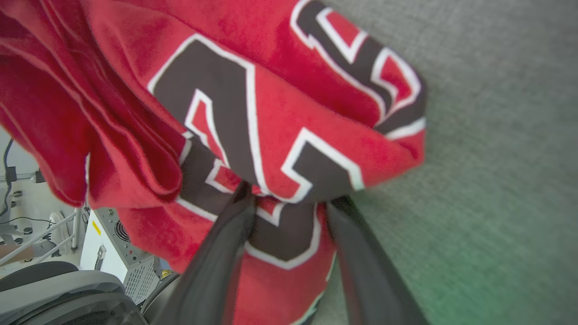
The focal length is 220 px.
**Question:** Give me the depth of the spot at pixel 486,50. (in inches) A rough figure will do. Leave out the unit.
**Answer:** 2

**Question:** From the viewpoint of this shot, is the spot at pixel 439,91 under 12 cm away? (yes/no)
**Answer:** Yes.

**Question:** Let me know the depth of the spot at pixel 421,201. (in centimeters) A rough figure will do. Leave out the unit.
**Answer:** 7

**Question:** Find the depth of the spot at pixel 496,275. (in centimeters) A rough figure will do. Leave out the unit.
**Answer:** 6

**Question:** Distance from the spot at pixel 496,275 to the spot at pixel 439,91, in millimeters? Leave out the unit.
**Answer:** 55

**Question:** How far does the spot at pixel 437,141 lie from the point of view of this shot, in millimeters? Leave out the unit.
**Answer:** 63

